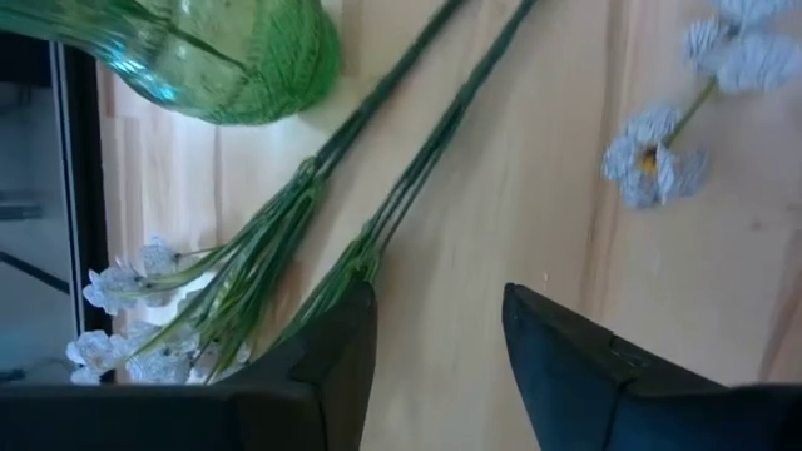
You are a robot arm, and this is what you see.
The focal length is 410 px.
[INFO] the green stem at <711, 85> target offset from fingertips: Right 8.7 cm, up 5.5 cm, forward 3.9 cm.
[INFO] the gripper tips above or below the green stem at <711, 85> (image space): Below.
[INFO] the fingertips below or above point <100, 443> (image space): Above.
